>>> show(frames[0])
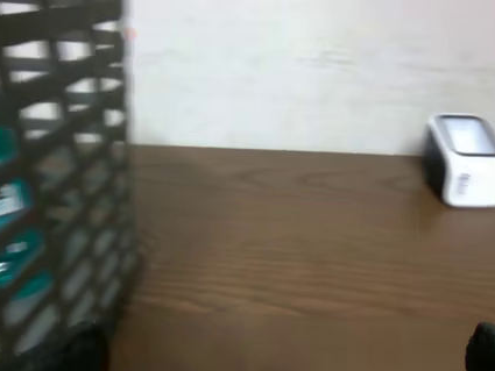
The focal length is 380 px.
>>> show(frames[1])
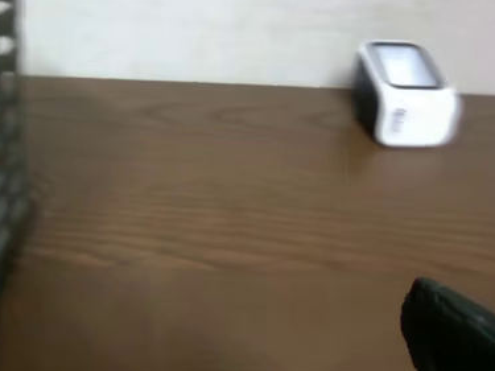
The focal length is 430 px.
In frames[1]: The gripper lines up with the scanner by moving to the right.
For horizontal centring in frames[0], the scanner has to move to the left.
